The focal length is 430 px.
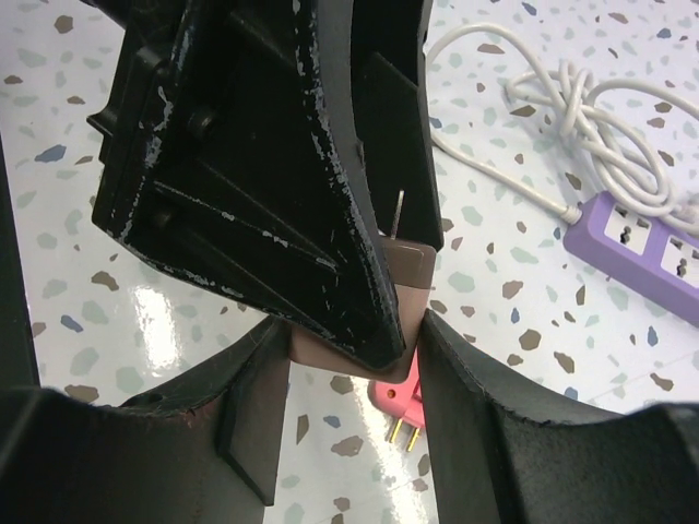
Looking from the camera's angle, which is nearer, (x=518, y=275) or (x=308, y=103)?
(x=308, y=103)

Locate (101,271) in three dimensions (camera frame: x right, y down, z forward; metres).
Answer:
(-0.174, 0.002, 0.288)

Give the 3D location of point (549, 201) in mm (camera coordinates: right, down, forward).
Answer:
(157, -55, 349)

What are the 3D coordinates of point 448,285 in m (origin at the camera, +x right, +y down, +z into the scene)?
(0.068, 0.013, 0.324)

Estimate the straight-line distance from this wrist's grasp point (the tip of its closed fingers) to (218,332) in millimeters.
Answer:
168

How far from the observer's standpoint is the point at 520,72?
40.4 centimetres

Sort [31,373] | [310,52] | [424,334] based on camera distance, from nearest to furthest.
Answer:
[310,52] < [424,334] < [31,373]

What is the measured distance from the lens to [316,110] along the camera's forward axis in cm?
7.8

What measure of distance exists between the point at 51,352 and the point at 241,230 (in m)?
0.24

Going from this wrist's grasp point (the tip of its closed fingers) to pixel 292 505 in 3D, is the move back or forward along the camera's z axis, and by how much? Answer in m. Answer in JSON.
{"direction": "forward", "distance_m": 0.112}

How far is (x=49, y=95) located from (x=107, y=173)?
0.31 m

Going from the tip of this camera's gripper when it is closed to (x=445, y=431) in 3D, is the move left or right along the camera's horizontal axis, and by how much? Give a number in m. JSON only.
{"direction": "right", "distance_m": 0.022}

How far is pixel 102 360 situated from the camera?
271 mm

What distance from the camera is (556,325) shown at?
12.84 inches

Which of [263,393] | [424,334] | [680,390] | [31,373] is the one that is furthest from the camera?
[680,390]

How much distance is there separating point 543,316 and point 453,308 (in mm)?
72

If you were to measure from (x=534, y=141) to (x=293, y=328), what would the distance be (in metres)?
0.33

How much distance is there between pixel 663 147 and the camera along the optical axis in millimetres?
401

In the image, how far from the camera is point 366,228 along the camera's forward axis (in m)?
0.10

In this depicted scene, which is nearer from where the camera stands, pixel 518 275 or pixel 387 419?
pixel 387 419

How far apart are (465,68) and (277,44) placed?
36.9cm

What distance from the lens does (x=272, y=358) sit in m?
0.11

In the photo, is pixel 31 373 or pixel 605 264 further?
pixel 605 264

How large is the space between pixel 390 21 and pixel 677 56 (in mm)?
472

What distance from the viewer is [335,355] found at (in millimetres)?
133

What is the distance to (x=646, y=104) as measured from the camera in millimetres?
416

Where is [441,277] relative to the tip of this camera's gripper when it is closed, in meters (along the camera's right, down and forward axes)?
(0.064, -0.011, 0.175)
